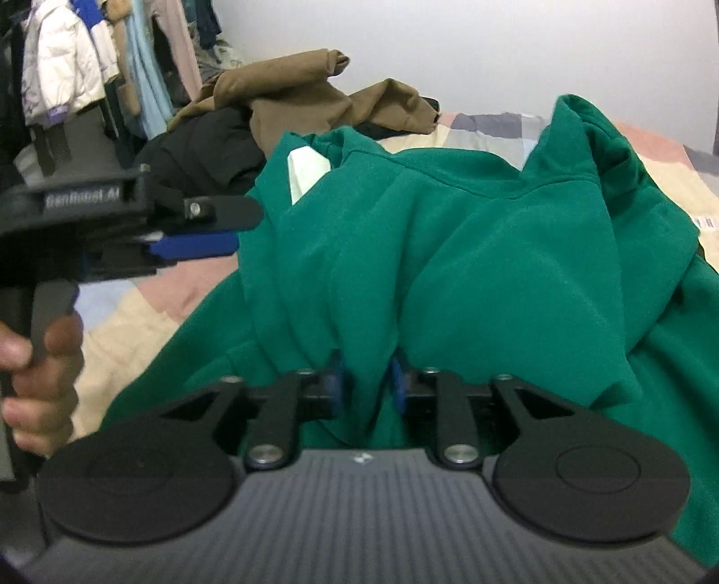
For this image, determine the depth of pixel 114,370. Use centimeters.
26.7 cm.

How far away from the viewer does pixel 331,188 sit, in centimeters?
26.6 cm.

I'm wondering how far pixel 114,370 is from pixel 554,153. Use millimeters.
461 mm.

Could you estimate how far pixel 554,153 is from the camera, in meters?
0.234 m.

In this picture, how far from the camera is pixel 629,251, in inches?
7.7 in.

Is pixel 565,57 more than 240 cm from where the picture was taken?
No.

